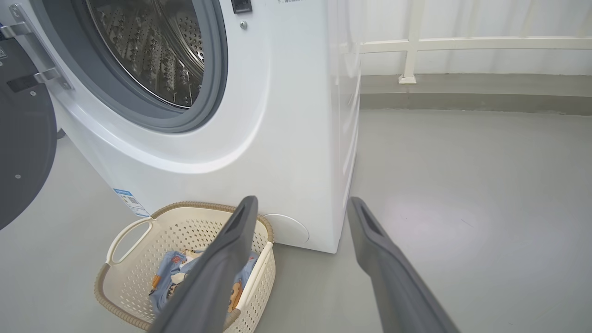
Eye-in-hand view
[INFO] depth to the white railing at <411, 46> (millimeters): 951
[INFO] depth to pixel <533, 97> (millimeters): 806
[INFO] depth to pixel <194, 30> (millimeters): 638
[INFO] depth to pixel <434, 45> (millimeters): 921
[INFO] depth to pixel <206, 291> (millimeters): 63
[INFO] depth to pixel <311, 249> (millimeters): 528
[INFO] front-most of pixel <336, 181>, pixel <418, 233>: pixel <336, 181>
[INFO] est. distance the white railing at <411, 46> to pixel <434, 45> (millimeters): 89
